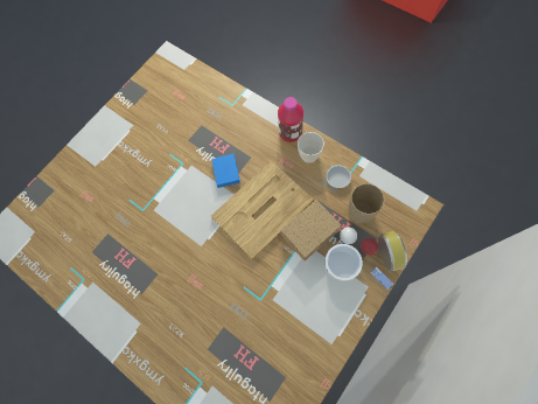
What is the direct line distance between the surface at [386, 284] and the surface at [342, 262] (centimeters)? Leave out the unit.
10.8

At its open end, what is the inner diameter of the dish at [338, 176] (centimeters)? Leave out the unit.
5.7

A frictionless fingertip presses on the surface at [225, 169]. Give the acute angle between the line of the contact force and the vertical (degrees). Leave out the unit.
0

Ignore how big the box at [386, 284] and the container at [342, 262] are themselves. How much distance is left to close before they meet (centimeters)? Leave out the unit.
2.8

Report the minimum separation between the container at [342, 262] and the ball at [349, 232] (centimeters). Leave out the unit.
0.9

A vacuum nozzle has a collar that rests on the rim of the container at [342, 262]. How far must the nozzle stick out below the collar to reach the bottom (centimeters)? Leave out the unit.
4.2

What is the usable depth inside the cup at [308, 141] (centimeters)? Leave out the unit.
6.6

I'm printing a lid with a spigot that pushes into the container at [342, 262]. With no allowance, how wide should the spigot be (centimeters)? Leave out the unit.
7.2

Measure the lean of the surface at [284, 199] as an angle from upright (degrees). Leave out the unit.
90

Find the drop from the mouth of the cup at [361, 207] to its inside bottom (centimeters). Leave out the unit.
9.8

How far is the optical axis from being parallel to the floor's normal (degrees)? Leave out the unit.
19

